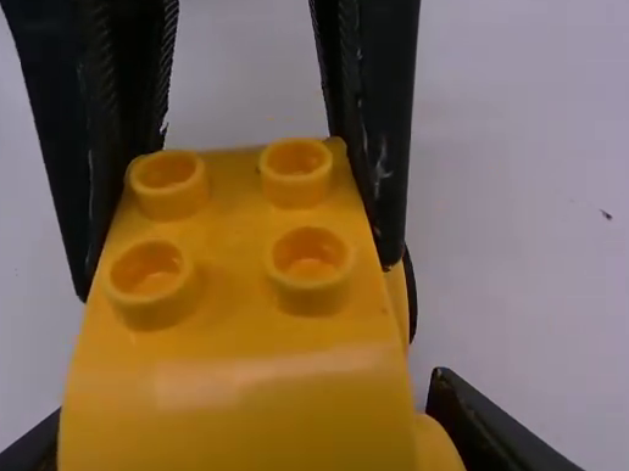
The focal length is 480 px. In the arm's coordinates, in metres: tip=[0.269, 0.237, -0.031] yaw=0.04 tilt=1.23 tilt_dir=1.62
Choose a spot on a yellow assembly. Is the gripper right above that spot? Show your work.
Yellow assembly: at (237, 364)
Where the gripper would land: (279, 398)
Error right in the image ~ -0.003 m
Error up in the image ~ -0.015 m (measured in the arm's xy plane; from this camera angle, the point appears above the landing spot)
Image right, in the arm's axes = (cos(yaw), sin(yaw)) = (cos(0.04), sin(0.04)) = (0.999, 0.040)
Image up, in the arm's axes = (-sin(yaw), cos(yaw)) = (-0.040, 0.999)
Move = error right * image right + error up * image up = -0.003 * (0.999, 0.040) + (-0.015) * (-0.040, 0.999) = (-0.002, -0.015) m
Goal = tip + move = (0.269, 0.237) + (-0.002, -0.015) = (0.267, 0.222) m
Length of the move = sqrt((-0.002)**2 + (-0.015)**2) = 0.015 m
Lined up (within 0.02 m)? 0.015 < 0.02, so yes
